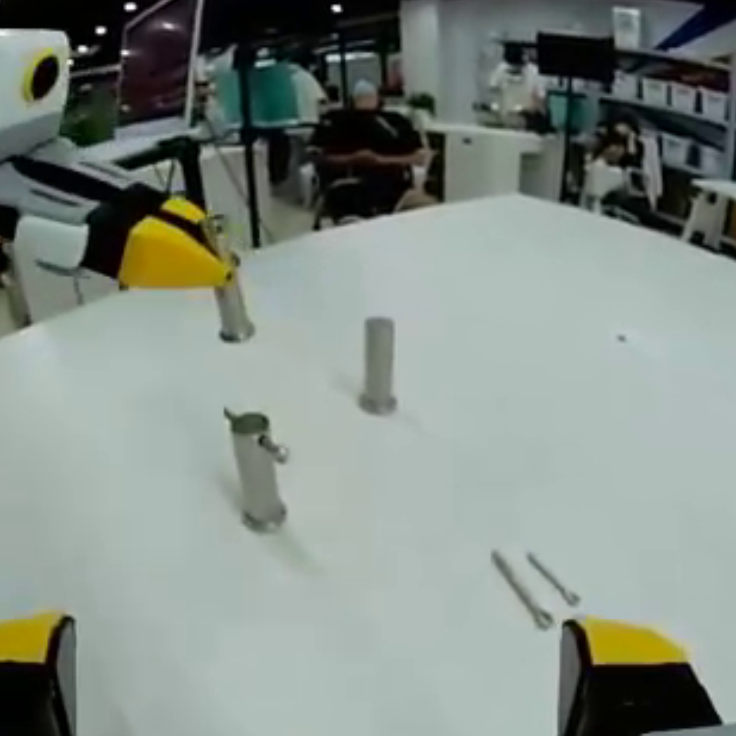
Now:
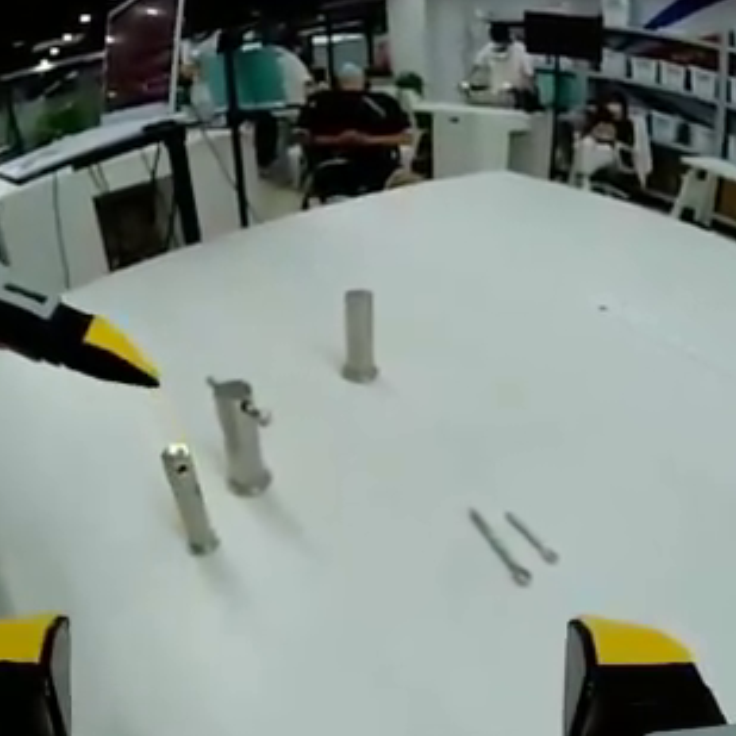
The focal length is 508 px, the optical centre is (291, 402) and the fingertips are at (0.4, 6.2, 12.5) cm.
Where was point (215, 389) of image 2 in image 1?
[232, 422]
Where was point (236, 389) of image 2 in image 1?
[254, 422]
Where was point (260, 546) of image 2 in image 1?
[275, 578]
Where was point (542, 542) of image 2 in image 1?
[565, 586]
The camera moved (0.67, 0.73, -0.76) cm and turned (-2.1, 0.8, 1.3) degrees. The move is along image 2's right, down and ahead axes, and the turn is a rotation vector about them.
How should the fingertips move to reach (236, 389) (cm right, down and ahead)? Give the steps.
Match in image 1: (254, 422)
Lens distortion: small
Corrected for the turn = (254, 422) rotated by (2.1, -0.8, -1.3) degrees = (247, 404)
Disparity in y = 404 − 389 = 15 px
Pixels from centre = 404 − 402 = 2 px
Depth = (focal length × move down − pixels from centre × move ahead) ÷ disparity = (508 × 0.73 − 2 × (-0.76)) ÷ 15 = (370.84 − (-1.52)) ÷ 15 = 372.36 ÷ 15 = 24.8 cm
Right of the camera = (x − centre x) × depth ÷ focal length = (236 − 291) × 24.8 ÷ 508 = -2.7 cm
Down from the camera = (y − centre y) × depth ÷ focal length = (389 − 402) × 24.8 ÷ 508 = -0.6 cm
Offset = (right, down, depth) − fingertips = (-2.7, -0.6, 24.8) − (0.4, 6.2, 12.5) = (-3.1, -6.8, 12.3) cm
Between the fingers? no
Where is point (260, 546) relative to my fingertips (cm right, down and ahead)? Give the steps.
Match in image 1: (275, 578)
Lens distortion: too large to triangulate
Estimated depth ≈ 25.0 cm
Right of the camera ≈ -1.5 cm
Down from the camera ≈ 7.3 cm
Offset = (right, down, depth) − fingertips = (-1.5, 7.3, 25.0) − (0.4, 6.2, 12.5) = (-1.9, 1.1, 12.5) cm
Between the fingers? no
